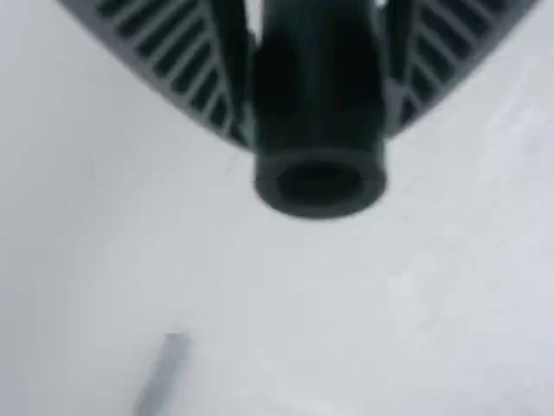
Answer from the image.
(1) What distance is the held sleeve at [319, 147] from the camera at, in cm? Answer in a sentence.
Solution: The estimated depth of the held sleeve at [319, 147] from the camera is 6.4 centimetres.
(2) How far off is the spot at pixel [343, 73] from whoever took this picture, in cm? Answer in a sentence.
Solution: From the viewpoint of this photo, the spot at pixel [343, 73] is 6.7 centimetres away.
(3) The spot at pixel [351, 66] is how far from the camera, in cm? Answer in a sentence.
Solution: The spot at pixel [351, 66] lies at roughly 6.8 centimetres from the camera.
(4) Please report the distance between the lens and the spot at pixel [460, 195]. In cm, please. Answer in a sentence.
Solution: The range from the camera to the spot at pixel [460, 195] is 23.3 centimetres.
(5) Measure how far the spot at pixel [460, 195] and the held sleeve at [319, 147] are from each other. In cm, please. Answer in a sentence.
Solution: In the real scene, the spot at pixel [460, 195] and the held sleeve at [319, 147] are separated by 19.5 centimetres, point to point.
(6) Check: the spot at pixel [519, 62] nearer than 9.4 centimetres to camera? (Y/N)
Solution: N.
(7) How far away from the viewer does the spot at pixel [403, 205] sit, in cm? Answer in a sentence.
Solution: The range from the camera to the spot at pixel [403, 205] is 23.5 centimetres.
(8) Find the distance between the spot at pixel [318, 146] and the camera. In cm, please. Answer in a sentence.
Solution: The camera is separated from the spot at pixel [318, 146] by 6.4 centimetres.
